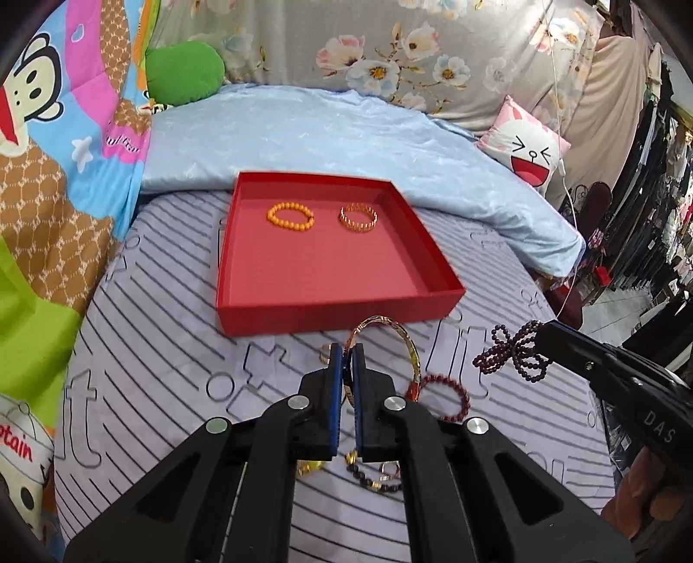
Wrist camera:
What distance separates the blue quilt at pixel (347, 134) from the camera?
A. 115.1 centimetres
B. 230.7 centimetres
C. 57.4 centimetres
C
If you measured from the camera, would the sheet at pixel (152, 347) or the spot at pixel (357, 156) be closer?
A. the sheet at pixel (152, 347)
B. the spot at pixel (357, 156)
A
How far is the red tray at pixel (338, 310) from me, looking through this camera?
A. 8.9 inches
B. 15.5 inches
A
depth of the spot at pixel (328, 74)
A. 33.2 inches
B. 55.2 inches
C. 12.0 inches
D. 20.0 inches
A
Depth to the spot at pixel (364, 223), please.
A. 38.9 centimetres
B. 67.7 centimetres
A
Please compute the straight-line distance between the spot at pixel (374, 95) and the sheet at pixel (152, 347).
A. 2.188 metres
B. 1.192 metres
B
